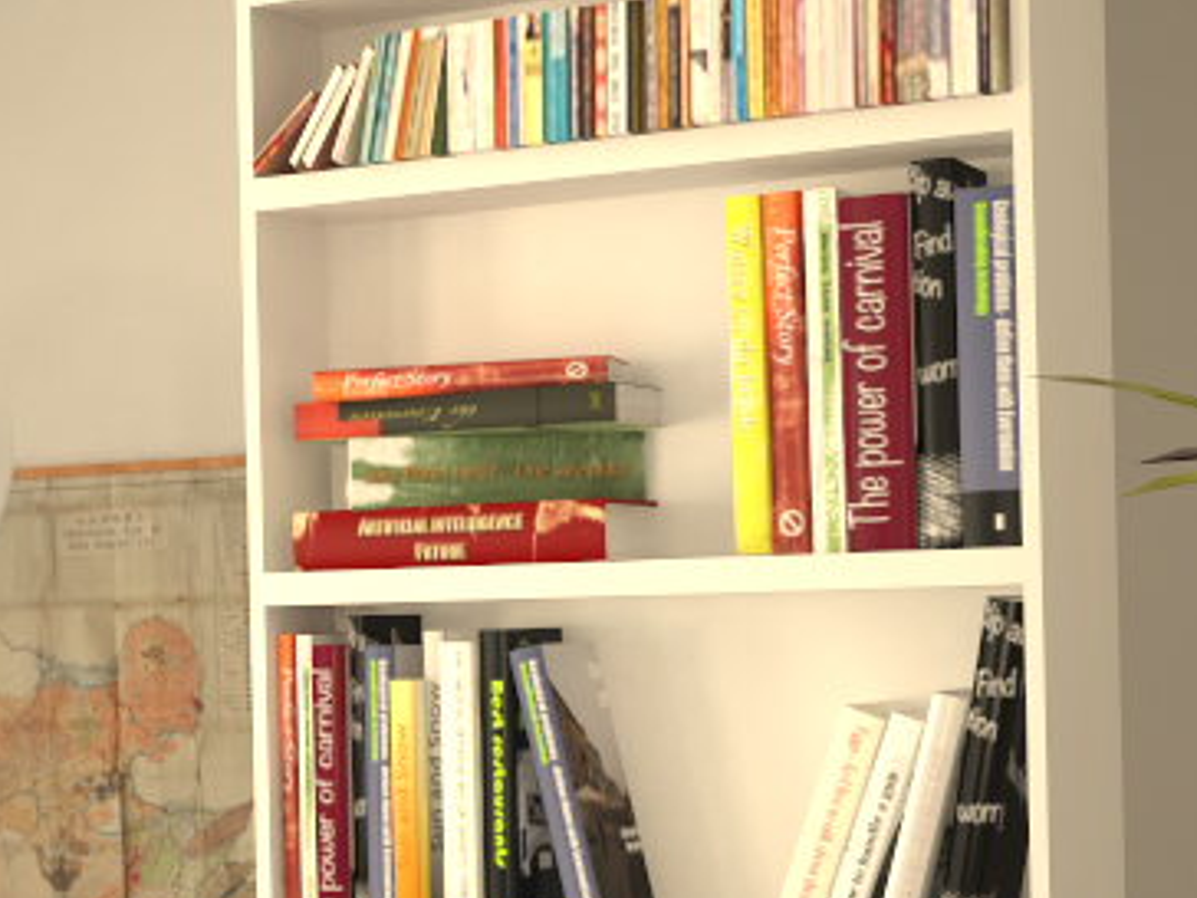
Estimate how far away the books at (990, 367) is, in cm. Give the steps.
Opposite edges: (981, 188), (993, 546)
Physical size ≈ 29.5 cm
Size in the image = √((993 - 981)² + (546 - 188)²) = 358 px
Focal length ≈ 2920 px
Depth = focal length · physical size / size in the image = 2920 · 29.5 / 358 = 240.6 cm
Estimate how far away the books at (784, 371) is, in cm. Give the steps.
Opposite edges: (781, 192), (793, 553)
Physical size ≈ 30.9 cm
Size in the image = √((793 - 781)² + (553 - 192)²) = 361 px
Depth = focal length · physical size / size in the image = 2920 · 30.9 / 361 = 249.9 cm
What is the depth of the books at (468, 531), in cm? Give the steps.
Opposite edges: (292, 543), (607, 529)
Physical size ≈ 28.5 cm
Size in the image = √((607 - 292)² + (543 - 529)²) = 315 px
Depth = focal length · physical size / size in the image = 2920 · 28.5 / 315 = 264.2 cm
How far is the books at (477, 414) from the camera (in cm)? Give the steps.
Opposite edges: (294, 419), (662, 402)
Physical size ≈ 33.6 cm
Size in the image = √((662 - 294)² + (419 - 402)²) = 368 px
Depth = focal length · physical size / size in the image = 2920 · 33.6 / 368 = 266.6 cm
